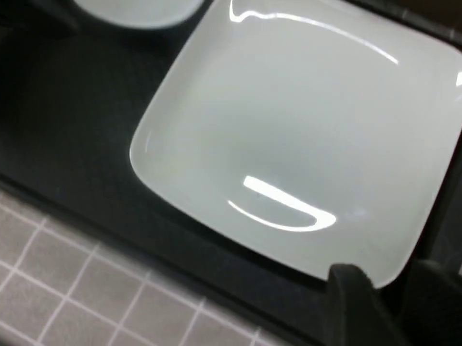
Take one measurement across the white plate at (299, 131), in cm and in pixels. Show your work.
Real span ~ 24.0 cm
Edges: (169, 72), (440, 185)
Span in pixels = sqrt((440 - 169)**2 + (185 - 72)**2) = 294 px
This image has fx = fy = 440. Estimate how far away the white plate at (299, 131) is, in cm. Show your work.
Distance from the camera = focal length * real span / span in pixels = 440 * 24.0 / 294 = 35.9 cm
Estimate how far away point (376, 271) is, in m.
0.324
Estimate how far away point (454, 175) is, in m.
0.344
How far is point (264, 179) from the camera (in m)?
0.360
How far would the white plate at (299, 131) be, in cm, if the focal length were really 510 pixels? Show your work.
Distance from the camera = focal length * real span / span in pixels = 510 * 24.0 / 294 = 41.6 cm
